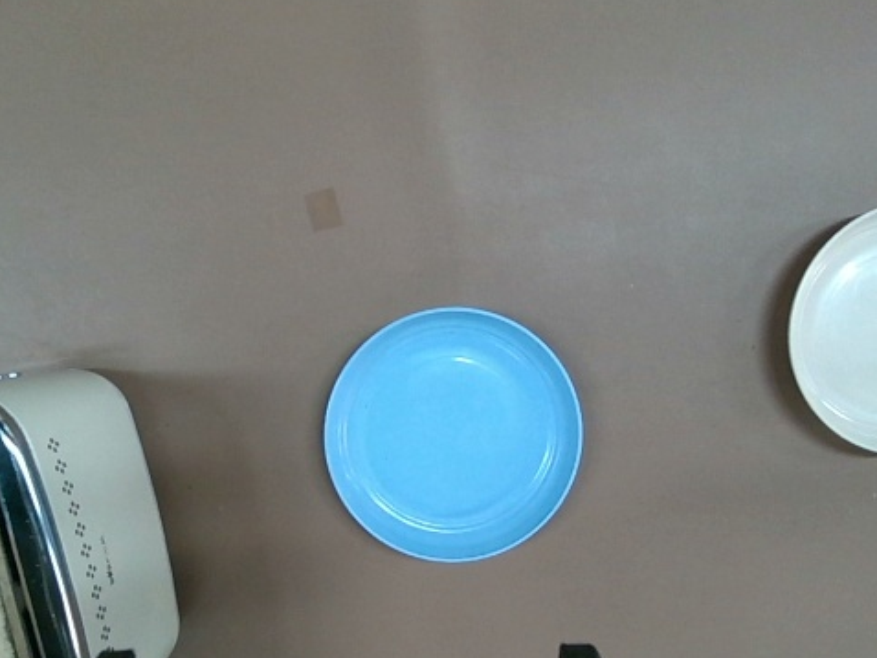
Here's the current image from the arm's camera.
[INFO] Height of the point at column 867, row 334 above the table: 1.9 cm
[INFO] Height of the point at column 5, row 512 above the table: 18.0 cm
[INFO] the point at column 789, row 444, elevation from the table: 0.0 cm
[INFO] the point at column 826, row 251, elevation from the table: 1.8 cm
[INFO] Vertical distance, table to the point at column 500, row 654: 0.0 cm
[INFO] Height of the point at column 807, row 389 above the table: 1.9 cm
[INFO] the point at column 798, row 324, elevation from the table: 1.5 cm
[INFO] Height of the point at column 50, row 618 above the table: 17.7 cm
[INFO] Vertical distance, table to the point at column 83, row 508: 13.6 cm
